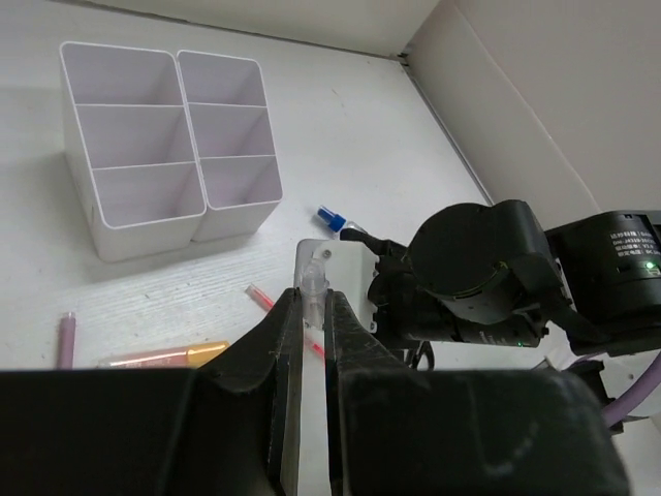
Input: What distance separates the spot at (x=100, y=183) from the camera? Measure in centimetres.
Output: Around 35.6 cm
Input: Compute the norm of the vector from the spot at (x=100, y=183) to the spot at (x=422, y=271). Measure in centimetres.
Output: Around 29.6 cm
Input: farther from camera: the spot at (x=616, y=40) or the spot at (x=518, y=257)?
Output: The spot at (x=616, y=40)
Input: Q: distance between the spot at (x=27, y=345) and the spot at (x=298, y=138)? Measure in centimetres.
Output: Around 43.9 cm
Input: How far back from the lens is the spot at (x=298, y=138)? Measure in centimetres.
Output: Around 62.8 cm
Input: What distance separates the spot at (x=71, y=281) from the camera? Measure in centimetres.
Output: Around 37.4 cm
